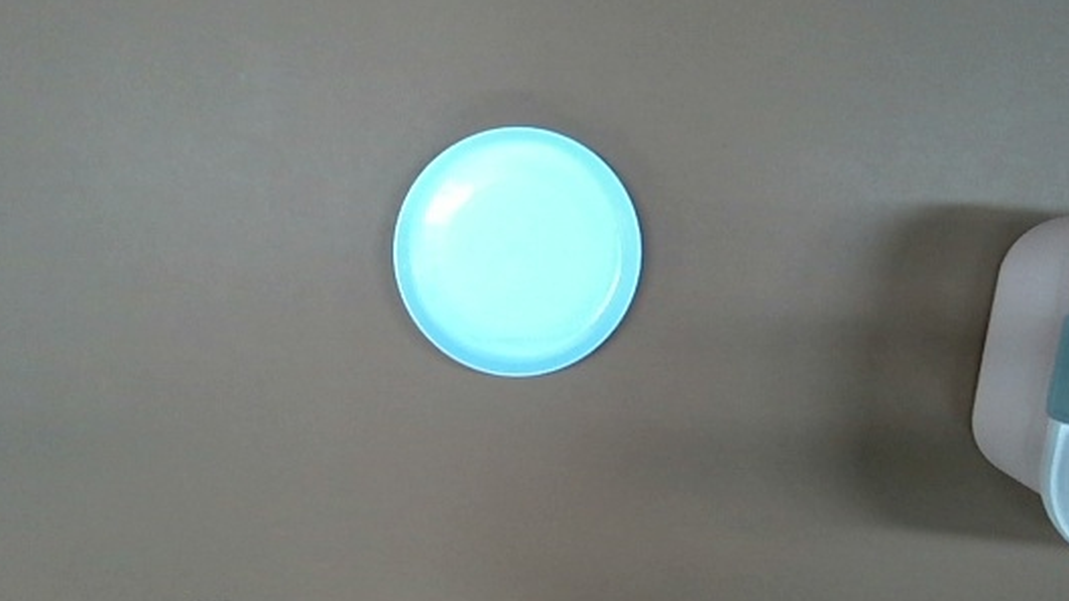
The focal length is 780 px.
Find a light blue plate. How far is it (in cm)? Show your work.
Position in the image: (517, 234)
Edges: (517, 128), (517, 376)
Size in pixels = 376 − 128 = 248 px
Actual size ≈ 18.6 cm
Depth = focal length × actual size ÷ size in pixels = 780 × 18.6 ÷ 248 = 58.5 cm
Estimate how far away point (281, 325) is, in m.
0.62
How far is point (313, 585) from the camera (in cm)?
64.8
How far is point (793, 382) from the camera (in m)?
0.61
